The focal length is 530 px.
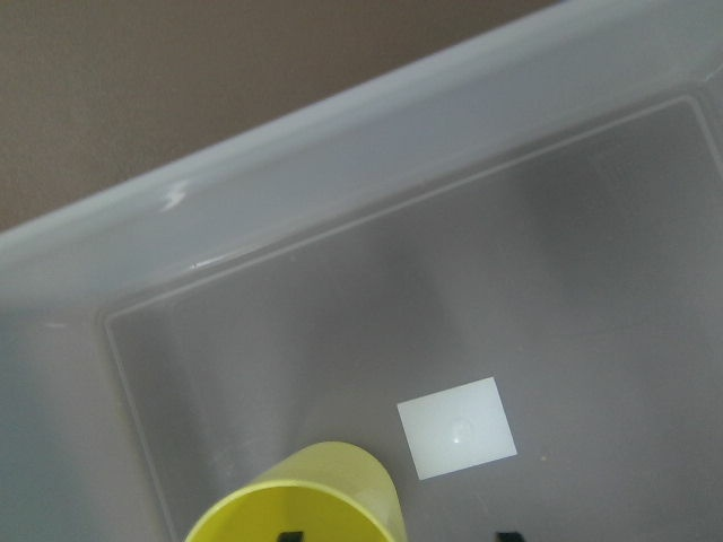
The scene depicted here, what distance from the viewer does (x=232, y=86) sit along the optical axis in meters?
0.252

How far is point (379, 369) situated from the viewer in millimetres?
237

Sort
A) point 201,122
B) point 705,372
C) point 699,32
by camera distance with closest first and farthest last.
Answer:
1. point 699,32
2. point 705,372
3. point 201,122

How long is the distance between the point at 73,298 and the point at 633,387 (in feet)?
0.811

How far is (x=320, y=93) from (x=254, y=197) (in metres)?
0.085

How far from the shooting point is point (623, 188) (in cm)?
22.7

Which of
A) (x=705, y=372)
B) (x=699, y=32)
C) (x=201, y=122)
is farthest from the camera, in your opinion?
(x=201, y=122)

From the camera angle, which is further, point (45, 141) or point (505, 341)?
point (45, 141)

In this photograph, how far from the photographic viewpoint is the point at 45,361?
231 mm

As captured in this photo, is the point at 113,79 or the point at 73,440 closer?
the point at 73,440

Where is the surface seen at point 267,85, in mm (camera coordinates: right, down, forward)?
(-45, -90, 250)

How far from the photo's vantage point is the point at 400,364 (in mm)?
235

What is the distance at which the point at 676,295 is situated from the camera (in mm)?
222

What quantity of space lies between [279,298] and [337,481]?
92 mm

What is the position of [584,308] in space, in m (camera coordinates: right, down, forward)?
(0.096, 0.015, 0.226)

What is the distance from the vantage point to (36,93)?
266mm

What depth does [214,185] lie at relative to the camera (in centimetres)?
16.2

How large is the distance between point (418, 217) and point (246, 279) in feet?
0.278

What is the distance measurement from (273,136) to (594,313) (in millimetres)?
159

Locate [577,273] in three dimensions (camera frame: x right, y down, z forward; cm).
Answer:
(9.3, 0.0, 22.7)

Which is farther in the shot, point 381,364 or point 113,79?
point 113,79

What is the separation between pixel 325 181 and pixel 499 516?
16.1 cm

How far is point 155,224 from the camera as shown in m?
0.181
